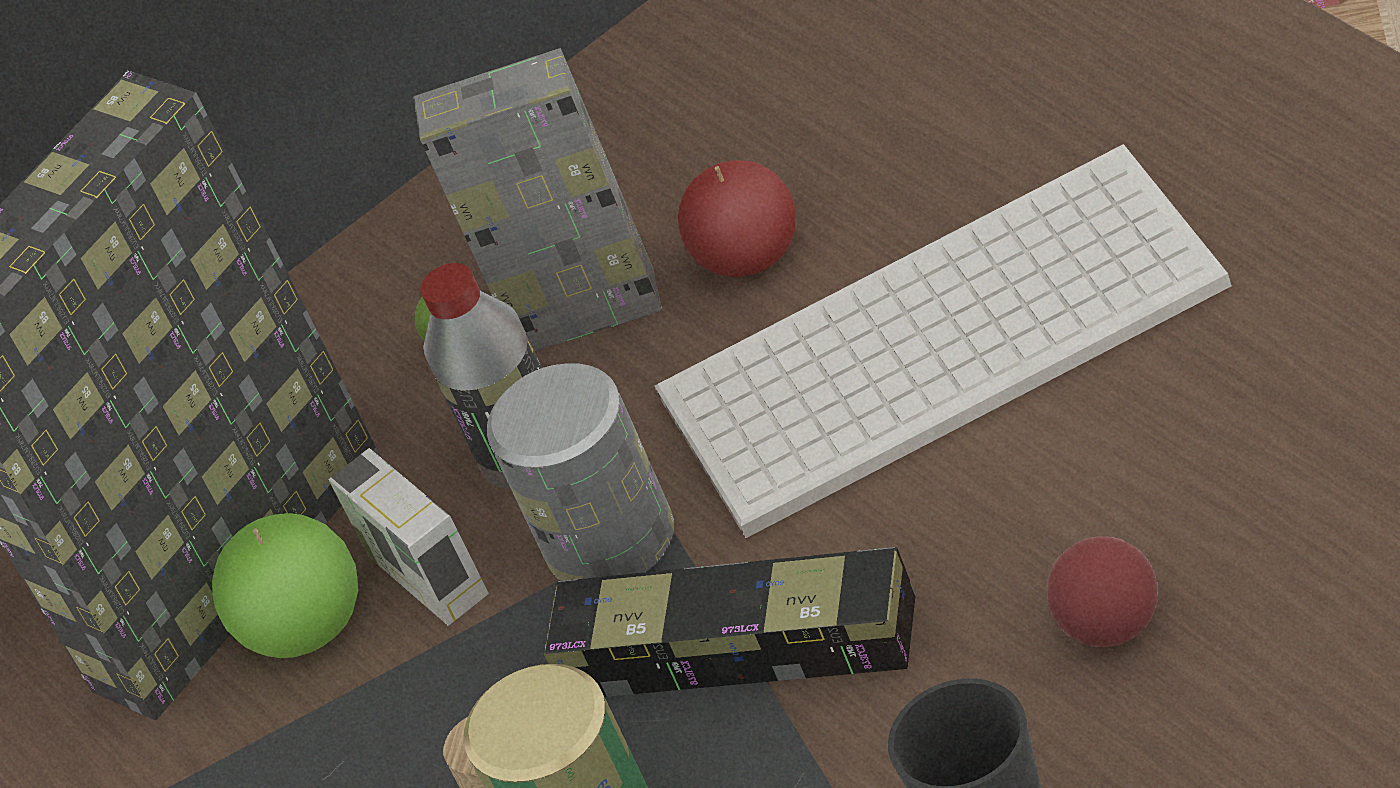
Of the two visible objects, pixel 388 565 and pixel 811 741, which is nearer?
pixel 811 741

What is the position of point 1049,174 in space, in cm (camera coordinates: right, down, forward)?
(20.0, -12.6, 244.7)

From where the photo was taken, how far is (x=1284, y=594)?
218.4 cm

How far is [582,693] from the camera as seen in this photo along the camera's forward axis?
2.12m

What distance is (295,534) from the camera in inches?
91.36

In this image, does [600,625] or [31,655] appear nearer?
[600,625]

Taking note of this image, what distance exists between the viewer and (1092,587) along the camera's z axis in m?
2.15

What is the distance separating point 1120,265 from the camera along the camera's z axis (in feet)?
7.74

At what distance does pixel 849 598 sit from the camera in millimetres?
2210

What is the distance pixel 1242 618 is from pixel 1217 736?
0.249ft

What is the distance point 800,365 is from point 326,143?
45.9 centimetres

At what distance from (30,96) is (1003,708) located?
0.80m

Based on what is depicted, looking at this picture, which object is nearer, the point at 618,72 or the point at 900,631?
the point at 900,631

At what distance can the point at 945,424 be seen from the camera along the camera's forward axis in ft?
7.62

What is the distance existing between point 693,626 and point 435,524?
0.538 feet

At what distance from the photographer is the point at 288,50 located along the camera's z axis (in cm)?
264.7

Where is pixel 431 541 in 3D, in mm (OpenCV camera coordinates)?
(-145, 80, 2301)
